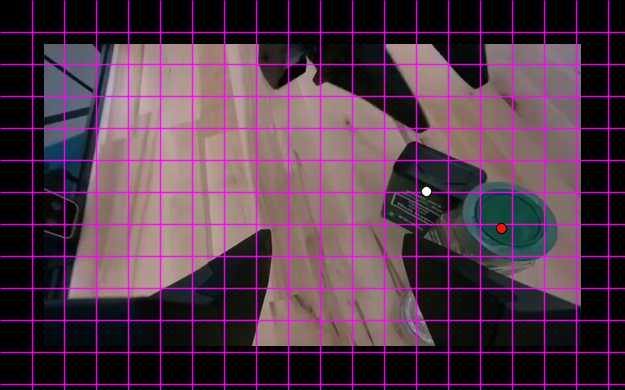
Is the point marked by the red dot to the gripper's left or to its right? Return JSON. {"estimate": "right"}
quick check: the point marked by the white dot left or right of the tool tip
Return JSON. {"estimate": "right"}
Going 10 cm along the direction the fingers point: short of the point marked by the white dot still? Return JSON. {"estimate": false}
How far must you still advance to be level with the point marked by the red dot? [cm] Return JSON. {"estimate_cm": 2.7}
